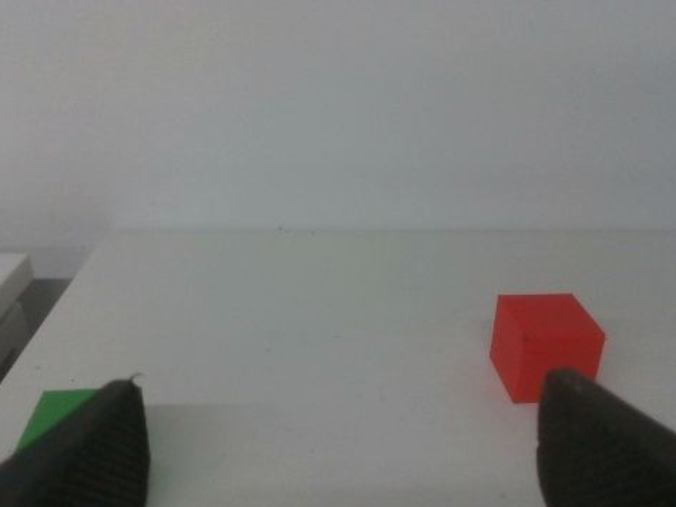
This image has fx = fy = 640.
If you want to line up with the red cube, is it a left or a right move? Reply in plain English. From the hand's current position, the red cube is to the right.
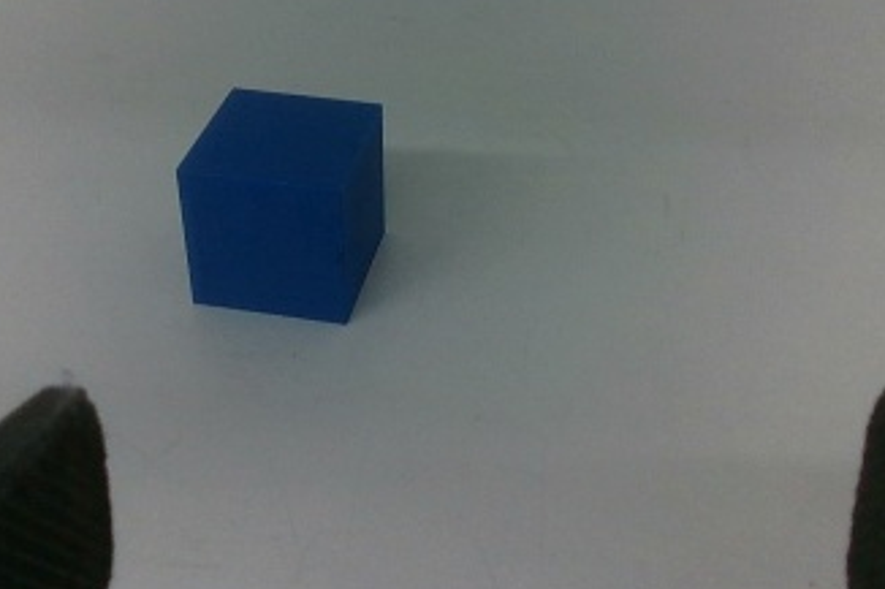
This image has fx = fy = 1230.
If you want to line up with the blue cube, is it a left or a right move? Reply in plain English. From the hand's current position, the blue cube is to the left.
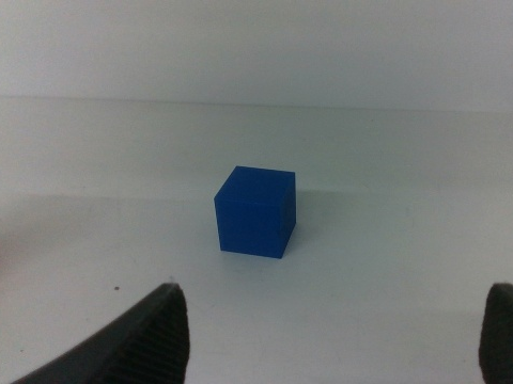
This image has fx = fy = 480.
If you want to line up with the small matte blue cube, is it a left or a right move? Reply in plain English. From the hand's current position, the small matte blue cube is to the left.
